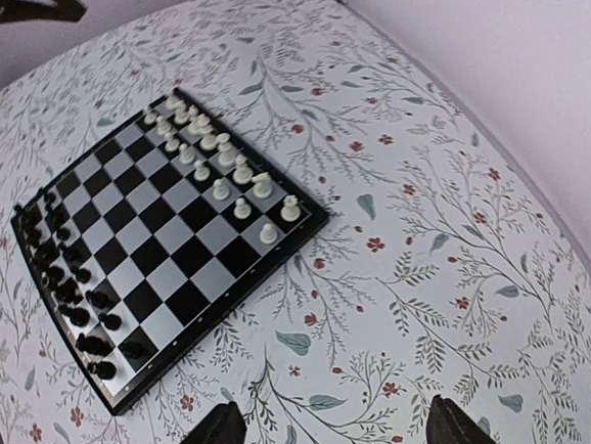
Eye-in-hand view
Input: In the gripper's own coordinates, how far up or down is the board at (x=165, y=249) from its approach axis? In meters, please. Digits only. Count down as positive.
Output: 0.052
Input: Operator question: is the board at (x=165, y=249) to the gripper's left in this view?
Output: Yes.
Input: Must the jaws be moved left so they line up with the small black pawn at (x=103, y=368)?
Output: Yes.
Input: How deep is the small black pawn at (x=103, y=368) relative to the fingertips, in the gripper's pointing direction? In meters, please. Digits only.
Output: 0.118
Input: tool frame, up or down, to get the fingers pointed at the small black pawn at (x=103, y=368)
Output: down
